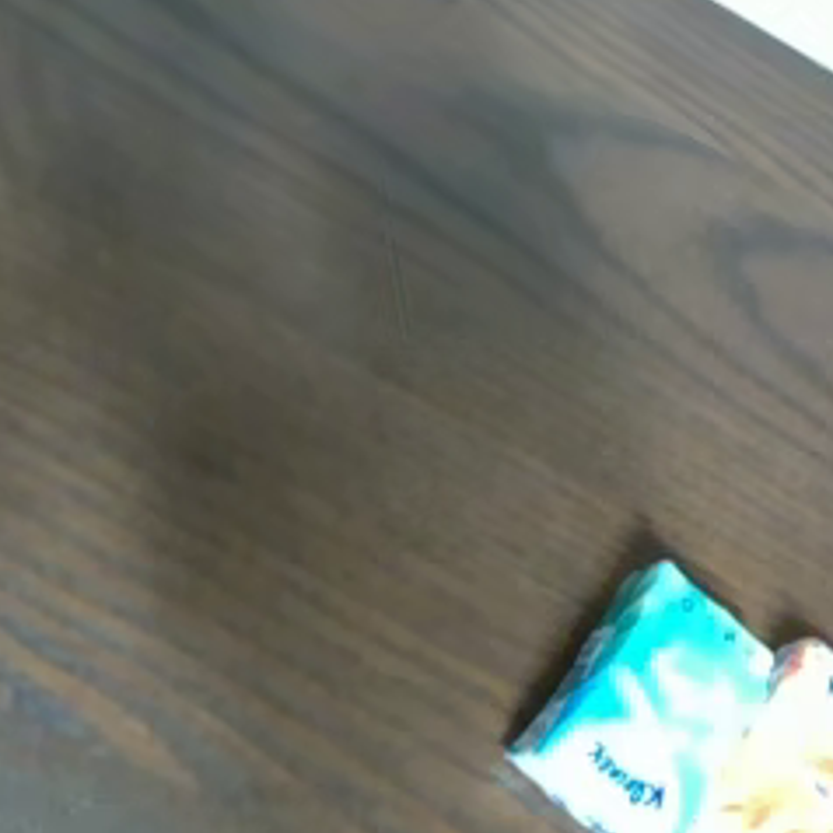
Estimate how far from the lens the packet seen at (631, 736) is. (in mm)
That's 329 mm.
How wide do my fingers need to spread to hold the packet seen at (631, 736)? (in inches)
Around 2.0 in, I'd say.
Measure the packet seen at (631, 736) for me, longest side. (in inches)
Approximately 3.1 in.
